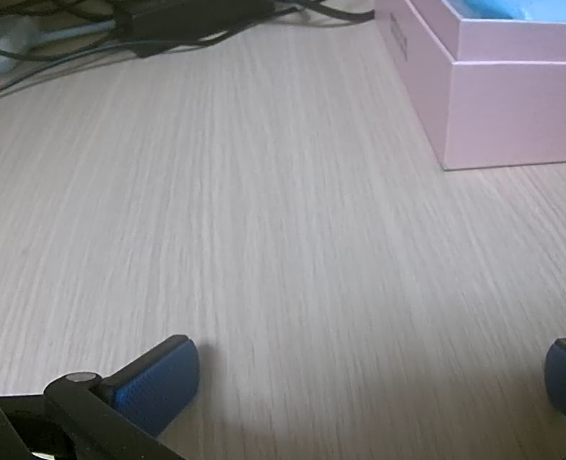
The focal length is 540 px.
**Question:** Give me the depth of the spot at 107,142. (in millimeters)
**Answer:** 270

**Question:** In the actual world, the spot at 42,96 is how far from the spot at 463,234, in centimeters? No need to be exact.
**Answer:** 28

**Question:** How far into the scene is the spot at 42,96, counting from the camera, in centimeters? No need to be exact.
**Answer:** 32

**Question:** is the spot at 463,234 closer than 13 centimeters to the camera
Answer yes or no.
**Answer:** no

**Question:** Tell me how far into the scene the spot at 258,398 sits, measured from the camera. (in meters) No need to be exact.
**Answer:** 0.15

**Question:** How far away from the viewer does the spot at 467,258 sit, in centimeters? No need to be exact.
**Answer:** 18

